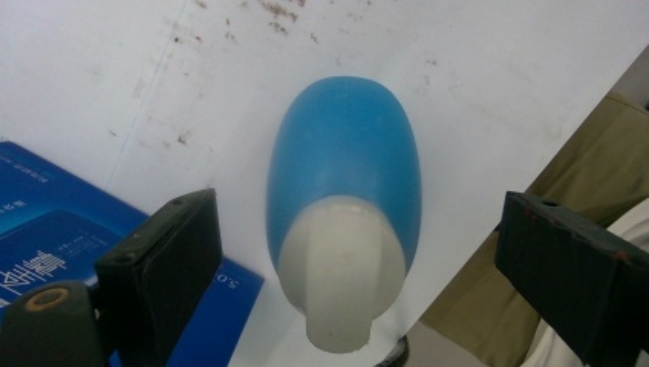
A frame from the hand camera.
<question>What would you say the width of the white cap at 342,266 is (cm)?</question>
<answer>approximately 3.0 cm</answer>
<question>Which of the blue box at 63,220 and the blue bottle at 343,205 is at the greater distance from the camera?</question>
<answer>the blue box</answer>
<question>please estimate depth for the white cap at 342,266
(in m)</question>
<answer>approximately 0.075 m</answer>
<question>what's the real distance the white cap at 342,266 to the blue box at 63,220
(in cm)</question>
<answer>approximately 24.0 cm</answer>
